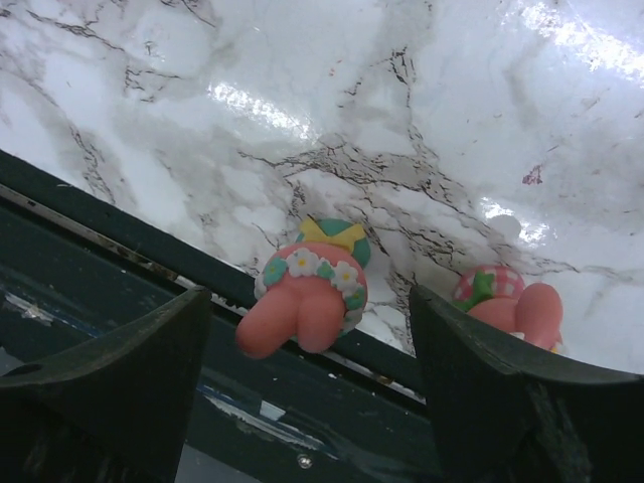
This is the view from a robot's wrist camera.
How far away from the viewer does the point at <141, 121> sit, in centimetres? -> 18.8 cm, roughly.
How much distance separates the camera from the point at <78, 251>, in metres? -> Looks like 0.232 m.
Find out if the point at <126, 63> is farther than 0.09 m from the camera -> Yep
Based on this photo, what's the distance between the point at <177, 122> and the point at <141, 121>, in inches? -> They're about 0.8 in apart.
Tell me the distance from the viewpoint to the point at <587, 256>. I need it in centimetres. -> Approximately 16.7 cm.
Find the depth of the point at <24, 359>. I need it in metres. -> About 0.286 m.
